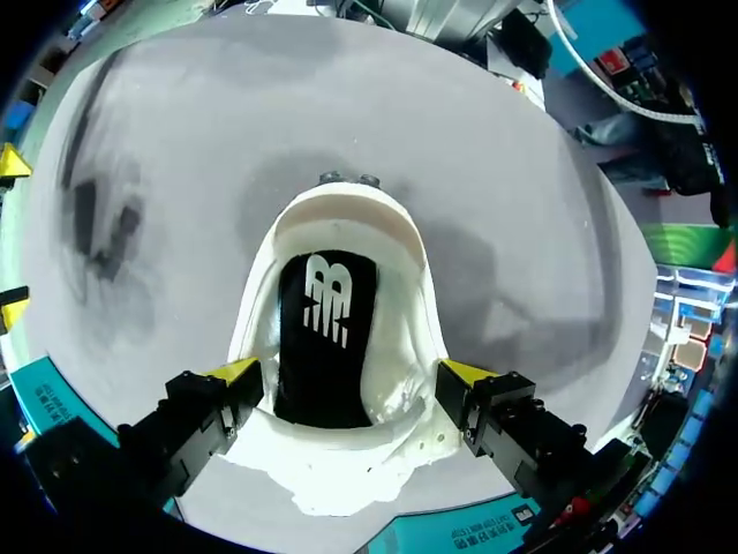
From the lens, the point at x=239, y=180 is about 0.169 metres away.
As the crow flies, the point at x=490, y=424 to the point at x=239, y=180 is 0.216 metres.
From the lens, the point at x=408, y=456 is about 0.108 metres away.
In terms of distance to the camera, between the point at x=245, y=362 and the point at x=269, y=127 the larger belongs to the point at x=269, y=127.
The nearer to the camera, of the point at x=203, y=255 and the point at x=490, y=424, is the point at x=490, y=424.
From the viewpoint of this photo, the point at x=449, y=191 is 0.191 metres away.
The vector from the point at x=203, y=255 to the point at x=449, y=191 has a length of 0.213 metres.
